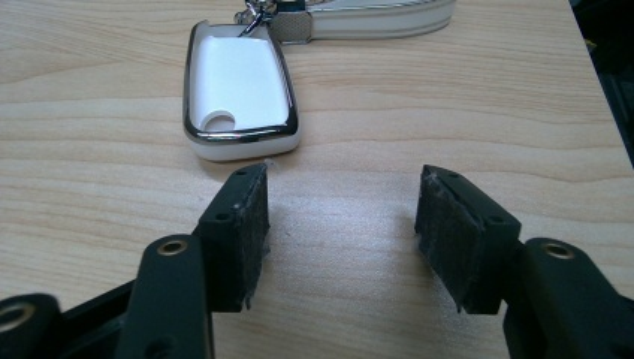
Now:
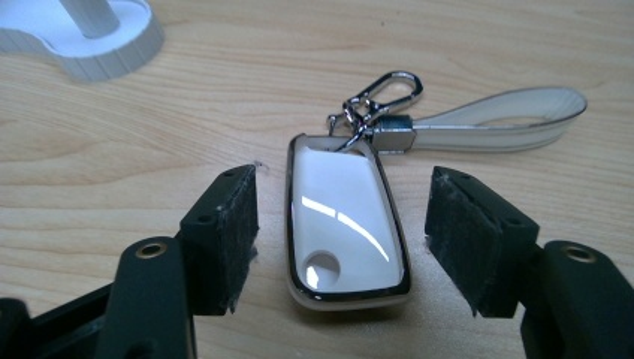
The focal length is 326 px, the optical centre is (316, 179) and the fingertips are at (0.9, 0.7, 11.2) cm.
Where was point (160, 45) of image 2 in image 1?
out of view
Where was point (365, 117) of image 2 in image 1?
[263, 4]
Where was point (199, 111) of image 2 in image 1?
[110, 20]
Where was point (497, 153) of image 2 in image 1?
[391, 38]
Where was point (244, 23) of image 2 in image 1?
out of view
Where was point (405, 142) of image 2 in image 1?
[304, 29]
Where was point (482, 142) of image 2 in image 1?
[374, 25]
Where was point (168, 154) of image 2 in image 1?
[77, 56]
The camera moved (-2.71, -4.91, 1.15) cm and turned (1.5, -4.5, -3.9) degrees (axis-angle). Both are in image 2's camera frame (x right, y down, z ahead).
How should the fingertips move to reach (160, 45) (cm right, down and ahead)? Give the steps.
Same point in image 1: out of view, so can't triangulate
Depth ~ 18.9 cm
Right of the camera = (x - centre x) * depth / focal length = (160 - 316) * 18.9 / 326 = -9.0 cm
Down from the camera = (y - centre y) * depth / focal length = (45 - 179) * 18.9 / 326 = -7.8 cm
Offset = (right, down, depth) - fingertips = (-9.0, -7.8, 18.9) - (0.9, 0.7, 11.2) = (-9.9, -8.5, 7.7) cm
If I closed now, would that point be between the fingertips? no
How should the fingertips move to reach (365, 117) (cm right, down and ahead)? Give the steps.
Same point in image 1: (263, 4)
Lens distortion: small
Without the rotation = (263, 4) rotated by (-1.5, 4.5, 3.9) degrees = (301, 14)
Parallax in y = 14 - 117 = -103 px
Pixels from centre = 14 - 179 = -165 px
Depth = (focal length * move down - pixels from centre * move ahead) / parallax = (326 * (-4.91) - (-165) * 1.15) / (-103) = (-1600.66 - (-189.75)) / (-103) = -1410.91 / (-103) = 13.7 cm
Right of the camera = (x - centre x) * depth / focal length = (365 - 316) * 13.7 / 326 = 2.1 cm
Down from the camera = (y - centre y) * depth / focal length = (117 - 179) * 13.7 / 326 = -2.6 cm
Offset = (right, down, depth) - fingertips = (2.1, -2.6, 13.7) - (0.9, 0.7, 11.2) = (1.2, -3.3, 2.5) cm
If I closed now, would that point be between the fingertips? no
